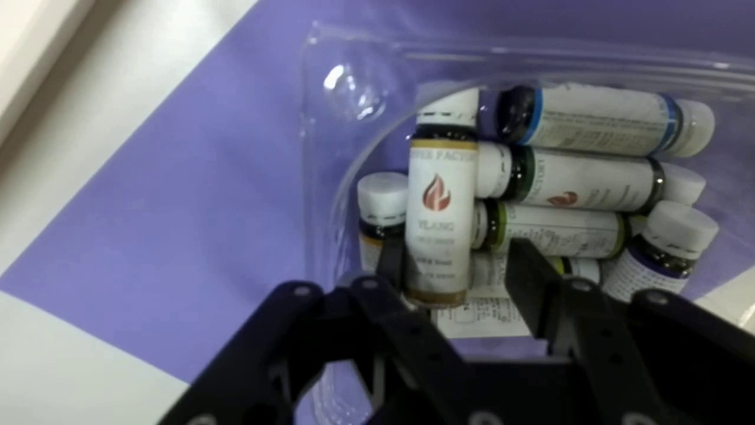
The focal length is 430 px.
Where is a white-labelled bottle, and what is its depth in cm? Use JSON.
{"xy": [437, 218], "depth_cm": 14.8}
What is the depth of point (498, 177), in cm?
15.7
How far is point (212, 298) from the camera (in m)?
0.205
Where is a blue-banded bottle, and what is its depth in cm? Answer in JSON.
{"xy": [608, 117], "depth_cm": 15.4}
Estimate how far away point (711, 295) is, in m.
0.249
